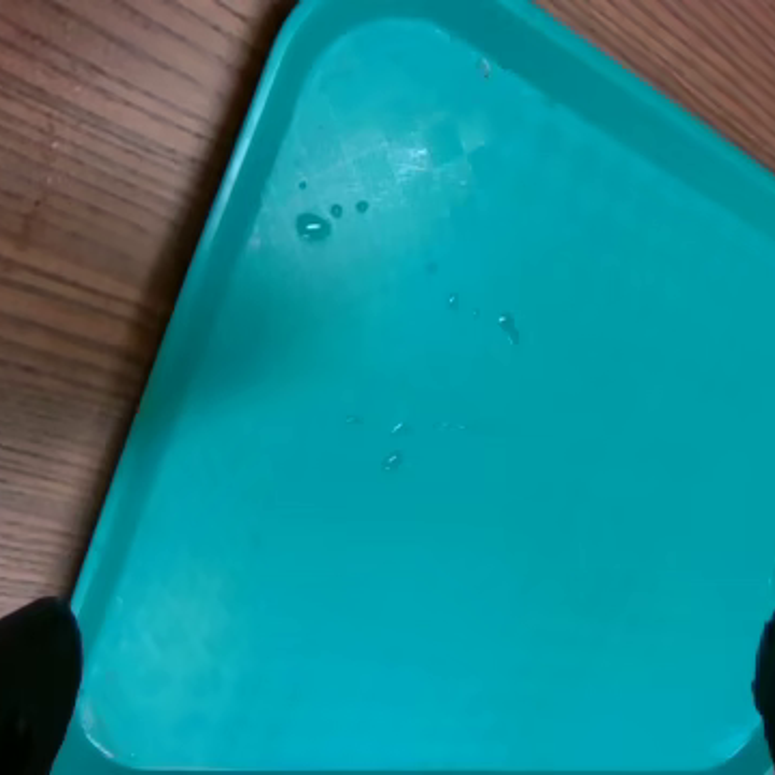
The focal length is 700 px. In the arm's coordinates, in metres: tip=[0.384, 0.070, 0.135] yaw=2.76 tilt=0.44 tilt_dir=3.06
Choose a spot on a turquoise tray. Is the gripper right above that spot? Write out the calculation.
Turquoise tray: at (560, 397)
Where the gripper would land: (230, 362)
Offset right in the picture ≈ 0.126 m
Offset up in the picture ≈ -0.028 m
Picture right, in the arm's axes = (cos(yaw), sin(yaw)) = (cos(2.76), sin(2.76)) = (-0.928, 0.372)
Picture up, in the arm's axes = (-sin(yaw), cos(yaw)) = (-0.372, -0.928)
Move = offset right × picture right + offset up × picture up = 0.126 × (-0.928, 0.372) + (-0.028) × (-0.372, -0.928) = (-0.107, 0.073) m
New position = tip + move = (0.384, 0.070) + (-0.107, 0.073) = (0.277, 0.143) m
Distance to move = √((-0.107)² + 0.073²) = 0.130 m
Lined up (within 0.02 m)? 0.130 ≥ 0.02, so no
